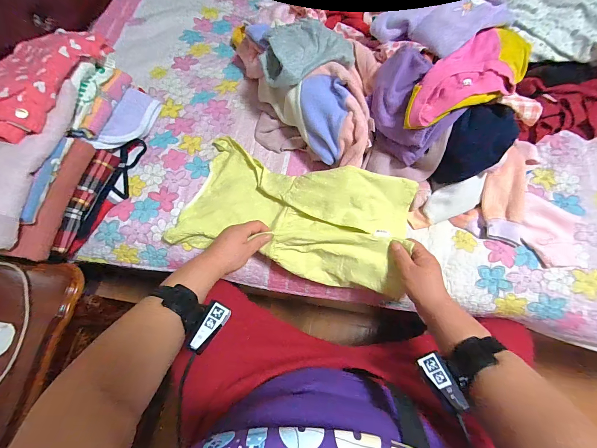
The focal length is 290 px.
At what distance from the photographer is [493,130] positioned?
46.8cm

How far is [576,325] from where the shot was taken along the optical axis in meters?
0.514

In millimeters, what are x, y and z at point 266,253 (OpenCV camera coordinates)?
(-57, 53, 514)

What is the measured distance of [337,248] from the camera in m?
0.506

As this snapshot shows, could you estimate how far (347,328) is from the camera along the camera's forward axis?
101.1 centimetres

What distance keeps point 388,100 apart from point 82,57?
1.882 ft

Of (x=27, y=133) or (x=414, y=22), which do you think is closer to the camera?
(x=27, y=133)

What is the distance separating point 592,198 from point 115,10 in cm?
127.8

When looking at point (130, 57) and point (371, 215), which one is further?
point (130, 57)

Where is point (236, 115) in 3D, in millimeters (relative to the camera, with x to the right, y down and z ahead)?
(-146, -257, 680)

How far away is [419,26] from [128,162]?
2.081ft

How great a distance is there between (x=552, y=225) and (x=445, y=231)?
0.619 ft

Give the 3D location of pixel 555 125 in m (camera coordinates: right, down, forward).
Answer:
(0.540, -0.206, 0.601)

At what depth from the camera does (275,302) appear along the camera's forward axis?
1.044 m

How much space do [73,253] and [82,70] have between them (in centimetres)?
34.9

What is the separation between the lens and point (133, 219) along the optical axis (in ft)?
1.902

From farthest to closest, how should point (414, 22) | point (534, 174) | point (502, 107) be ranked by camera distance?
1. point (534, 174)
2. point (414, 22)
3. point (502, 107)

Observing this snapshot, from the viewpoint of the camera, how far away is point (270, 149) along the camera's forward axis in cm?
63.8

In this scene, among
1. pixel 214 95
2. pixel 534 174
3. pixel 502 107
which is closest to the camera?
pixel 502 107

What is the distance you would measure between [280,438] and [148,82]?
79.3cm

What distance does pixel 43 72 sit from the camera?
48.0 cm

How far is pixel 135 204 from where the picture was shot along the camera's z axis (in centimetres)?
59.0

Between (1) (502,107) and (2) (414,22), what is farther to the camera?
(2) (414,22)
